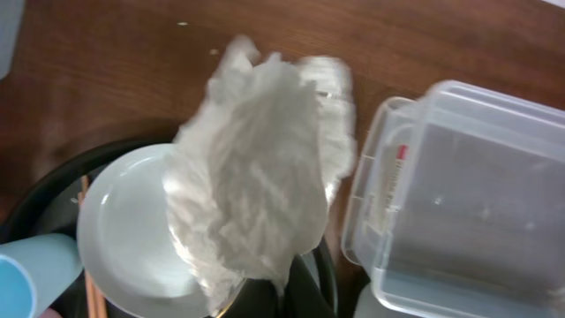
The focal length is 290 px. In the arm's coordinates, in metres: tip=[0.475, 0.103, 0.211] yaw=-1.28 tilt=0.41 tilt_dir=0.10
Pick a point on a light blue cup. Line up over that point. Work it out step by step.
Light blue cup: at (40, 261)
Spot straight below the gripper: (263, 185)
Offset right in the image ≈ -0.190 m
Offset up in the image ≈ -0.057 m
Image right, in the arm's axes = (cos(yaw), sin(yaw)) = (cos(-1.28), sin(-1.28)) = (0.287, -0.958)
Image up, in the arm's axes = (-sin(yaw), cos(yaw)) = (0.958, 0.287)
Move = offset right * image right + offset up * image up = -0.190 * (0.287, -0.958) + (-0.057) * (0.958, 0.287) = (-0.109, 0.166) m
Target = tip + move = (0.475, 0.103) + (-0.109, 0.166) = (0.366, 0.269) m
Length of the move = sqrt((-0.109)^2 + 0.166^2) = 0.199 m
Lined up already (within 0.02 m)? 0.199 >= 0.02, so no
